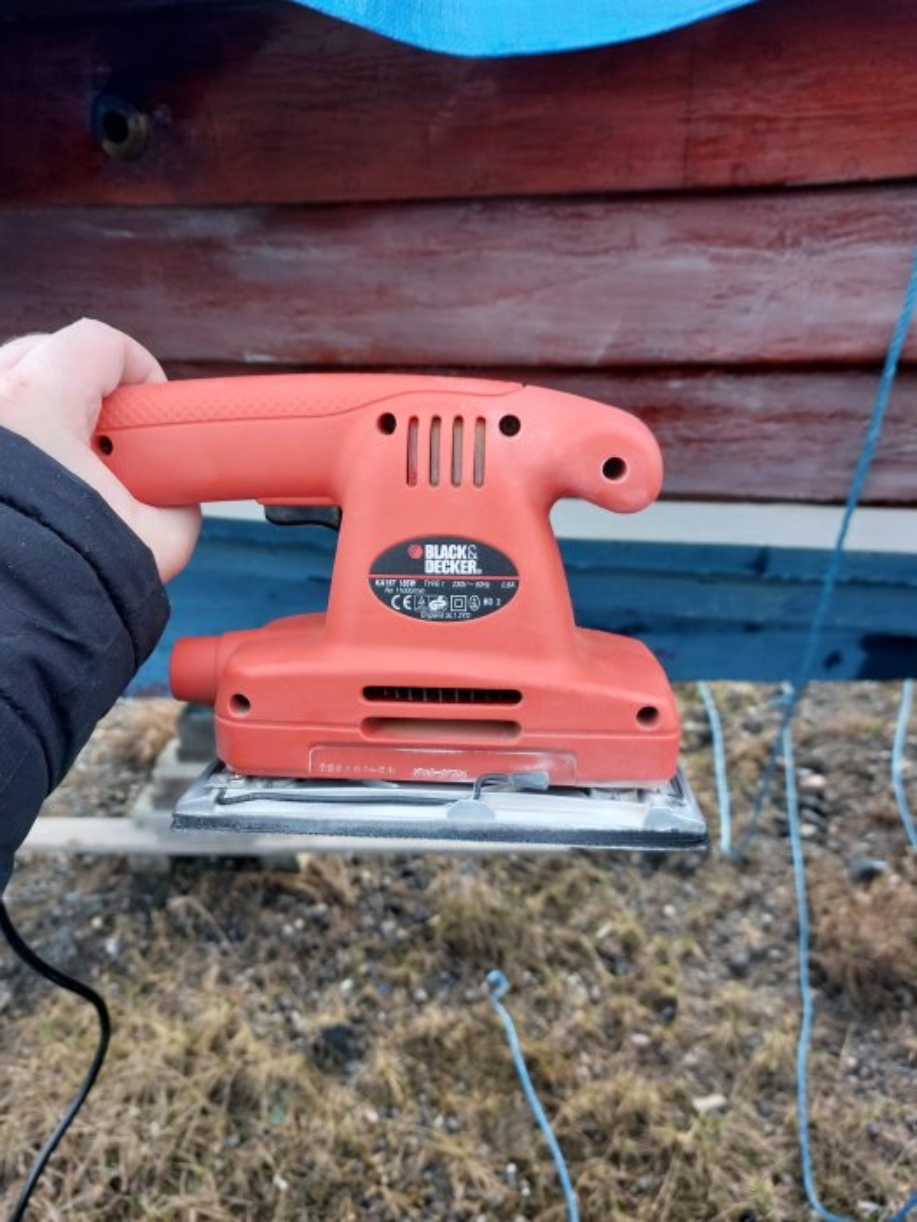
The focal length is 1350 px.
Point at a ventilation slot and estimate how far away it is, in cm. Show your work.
Location: (444, 695)
Edge pixels: (364, 693), (521, 695)
Size in the image = √((521 - 364)² + (695 - 693)²) = 157 px
Physical size ≈ 5.7 cm
Depth = focal length × physical size / size in the image = 1350 × 5.7 / 157 = 49.0 cm
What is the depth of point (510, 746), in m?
0.486
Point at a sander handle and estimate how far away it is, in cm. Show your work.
Location: (371, 442)
Edge pixels: (93, 437), (659, 453)
Size in the image = √((659 - 93)² + (453 - 437)²) = 566 px
Physical size ≈ 20.1 cm
Depth = focal length × physical size / size in the image = 1350 × 20.1 / 566 = 47.9 cm
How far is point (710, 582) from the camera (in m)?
0.700
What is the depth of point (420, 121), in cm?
57.1
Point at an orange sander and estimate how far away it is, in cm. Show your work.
Location: (420, 615)
Edge pixels: (205, 379), (624, 845)
Size in the image = √((624 - 205)² + (845 - 379)²) = 627 px
Physical size ≈ 22.4 cm
Depth = focal length × physical size / size in the image = 1350 × 22.4 / 627 = 48.2 cm
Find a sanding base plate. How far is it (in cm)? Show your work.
Location: (446, 814)
Edge pixels: (179, 809), (703, 819)
Size in the image = √((703 - 179)² + (819 - 809)²) = 524 px
Physical size ≈ 18.6 cm
Depth = focal length × physical size / size in the image = 1350 × 18.6 / 524 = 47.9 cm
